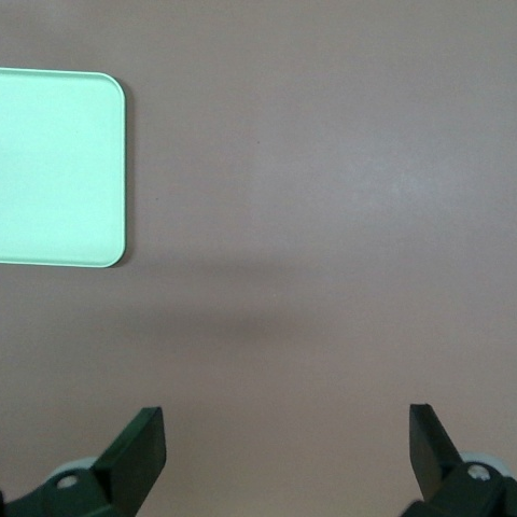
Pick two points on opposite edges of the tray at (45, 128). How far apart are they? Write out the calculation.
Physical size ≈ 26.5 cm
Edge pixels: (46, 71), (46, 264)
Apparent size = 264 − 71 = 193 px
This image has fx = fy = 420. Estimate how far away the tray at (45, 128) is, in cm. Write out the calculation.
Distance = focal length × physical size ÷ apparent size = 420 × 26.5 ÷ 193 = 57.7 cm
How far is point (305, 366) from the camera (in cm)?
60.6
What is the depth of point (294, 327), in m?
0.60
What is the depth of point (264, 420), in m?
0.61
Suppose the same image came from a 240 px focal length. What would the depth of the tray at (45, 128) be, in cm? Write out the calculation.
Distance = focal length × physical size ÷ apparent size = 240 × 26.5 ÷ 193 = 33.0 cm
